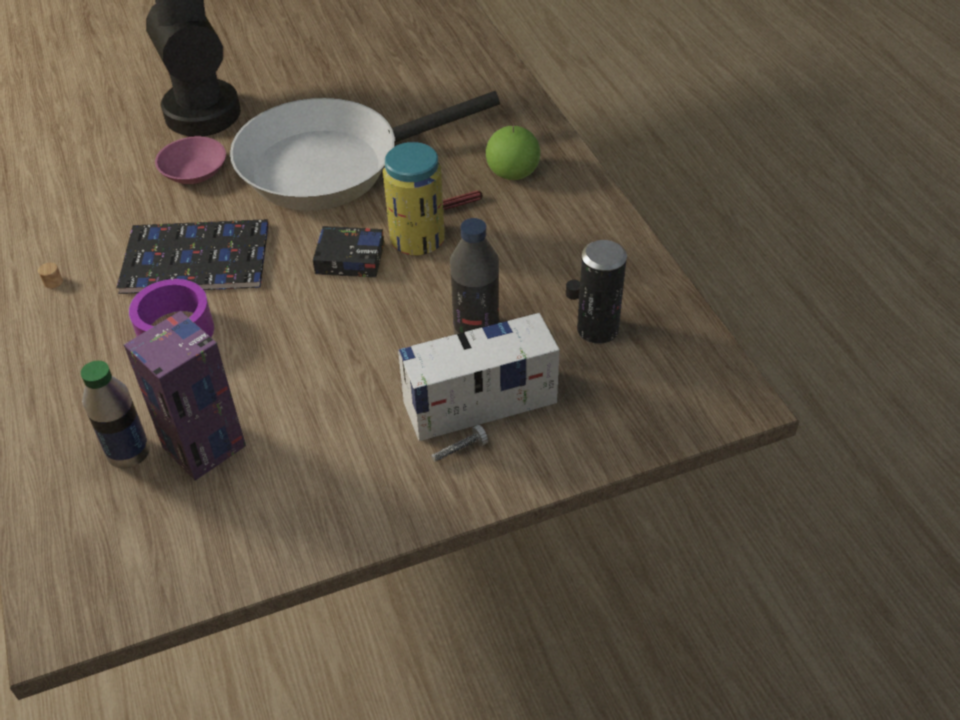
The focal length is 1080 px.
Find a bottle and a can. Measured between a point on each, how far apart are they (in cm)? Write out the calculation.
Bottle: pixel (113, 416), depth ≈ 118.1 cm
Can: pixel (601, 291), depth ≈ 129.3 cm
Offset in the image plane ≈ 56.4 cm
Depth offset = 129.3 - 118.1 = 11.2 cm
Straight-line distance = √(offset in the image plane² + depth offset²) = √(56.4² + 11.2²) = 57.5 cm
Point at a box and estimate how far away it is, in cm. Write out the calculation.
Position in the image: (479, 376)
Edge pixels: (403, 396), (558, 353)
Size in the image = √((558 - 403)² + (396 - 353)²) = 161 px
Real size ≈ 18.5 cm
Distance from the camera = focal length × real size / size in the image = 1080 × 18.5 / 161 = 124.1 cm
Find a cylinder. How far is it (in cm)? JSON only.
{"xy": [50, 275], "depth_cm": 143.6}
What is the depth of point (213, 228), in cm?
151.4
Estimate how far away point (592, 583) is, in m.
1.979
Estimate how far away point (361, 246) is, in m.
1.458
